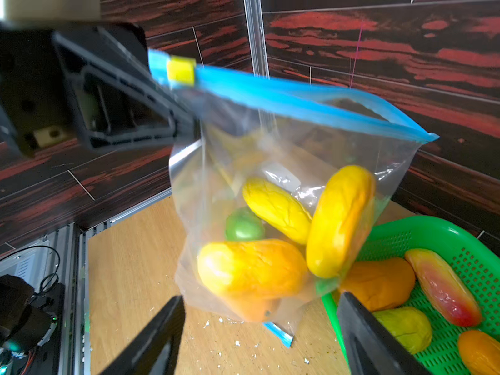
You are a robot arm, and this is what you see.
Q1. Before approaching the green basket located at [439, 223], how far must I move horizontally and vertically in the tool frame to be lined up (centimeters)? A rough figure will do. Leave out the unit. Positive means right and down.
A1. (31, 12)

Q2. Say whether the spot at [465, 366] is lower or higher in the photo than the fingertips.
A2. Lower.

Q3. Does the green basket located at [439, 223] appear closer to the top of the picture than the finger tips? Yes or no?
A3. Yes.

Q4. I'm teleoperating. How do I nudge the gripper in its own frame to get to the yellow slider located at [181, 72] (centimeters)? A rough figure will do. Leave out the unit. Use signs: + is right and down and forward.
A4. (-4, -9, 6)

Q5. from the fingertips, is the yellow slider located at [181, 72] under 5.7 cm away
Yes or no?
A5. No.

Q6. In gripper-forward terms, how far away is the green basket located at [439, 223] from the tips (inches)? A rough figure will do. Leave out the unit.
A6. 9

